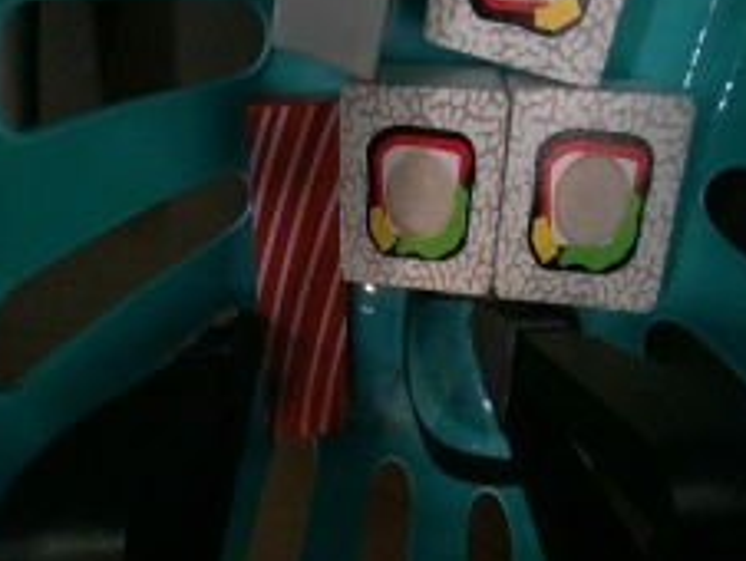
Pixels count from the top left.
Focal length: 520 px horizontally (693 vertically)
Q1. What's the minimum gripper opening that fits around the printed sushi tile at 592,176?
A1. ~3.8 cm.

